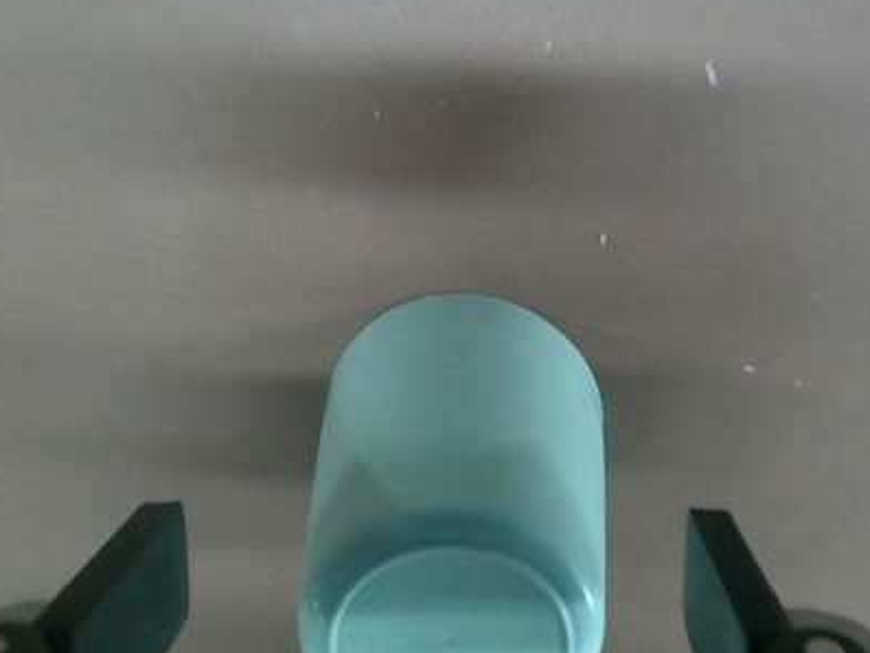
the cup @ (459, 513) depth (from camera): 14 cm
